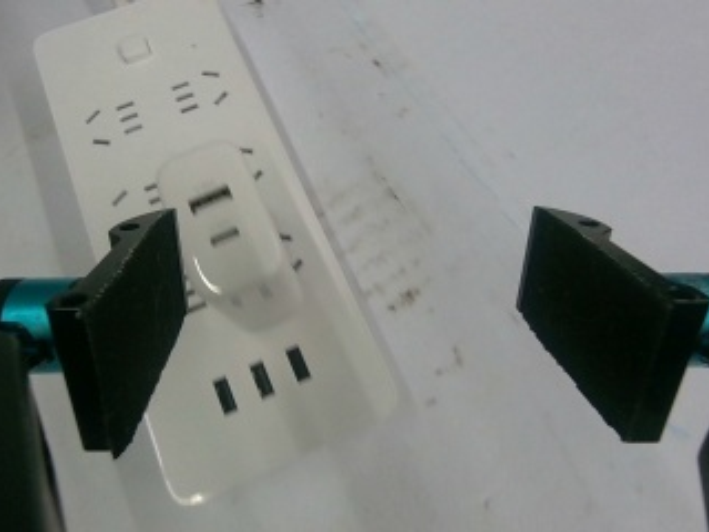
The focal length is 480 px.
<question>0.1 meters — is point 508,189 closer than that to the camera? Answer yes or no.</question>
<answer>No</answer>
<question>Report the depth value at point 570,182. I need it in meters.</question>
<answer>0.236</answer>
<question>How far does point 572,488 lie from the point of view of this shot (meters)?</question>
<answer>0.193</answer>
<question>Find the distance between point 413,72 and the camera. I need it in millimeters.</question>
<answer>250</answer>
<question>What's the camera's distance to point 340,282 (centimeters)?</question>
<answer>18.1</answer>
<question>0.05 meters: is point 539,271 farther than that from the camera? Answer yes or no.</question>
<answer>Yes</answer>
